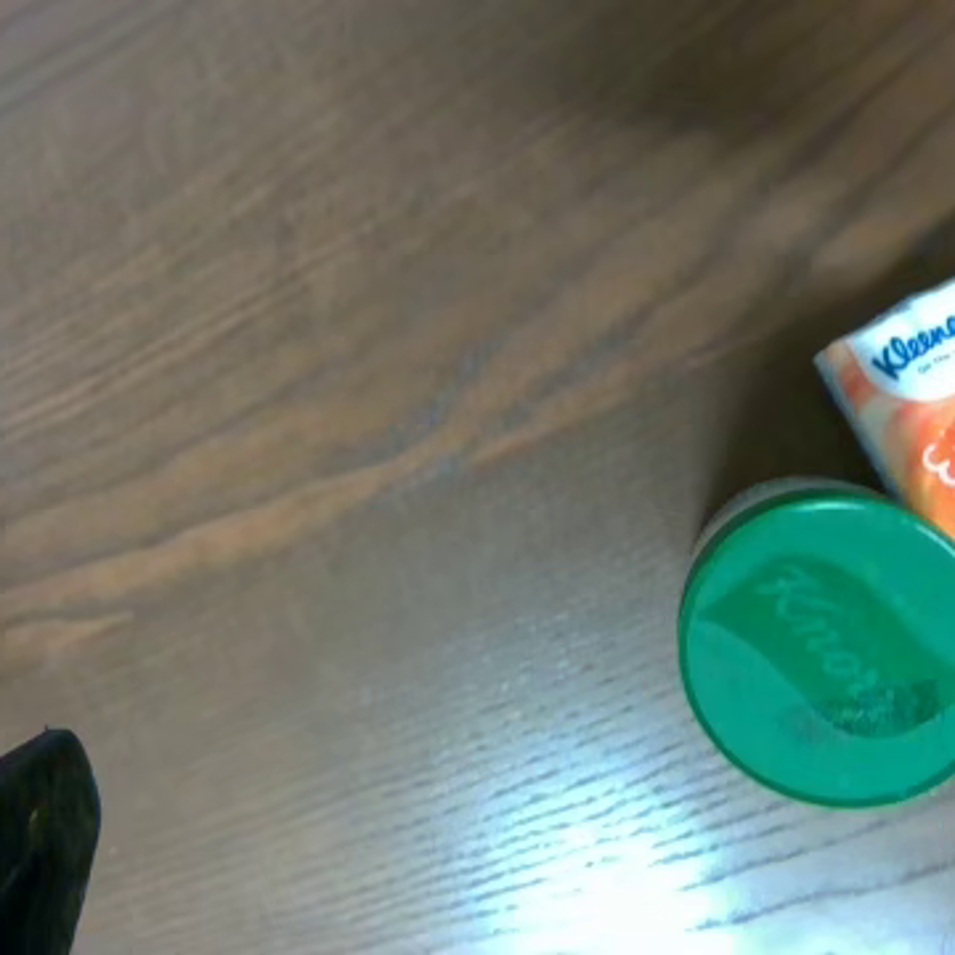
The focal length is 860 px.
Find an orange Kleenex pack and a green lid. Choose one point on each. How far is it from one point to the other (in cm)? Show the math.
Orange Kleenex pack: pixel (953, 383), depth ≈ 21.7 cm
Green lid: pixel (842, 622), depth ≈ 17.2 cm
Offset in the image plane ≈ 7.0 cm
Depth offset = 21.7 − 17.2 = 4.5 cm
Straight-line distance = √(offset in the image plane² + depth offset²) = √(7.0² + 4.5²) = 8.3 cm
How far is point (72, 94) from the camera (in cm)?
31.3
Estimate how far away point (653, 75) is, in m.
0.262
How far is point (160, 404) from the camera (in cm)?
30.9
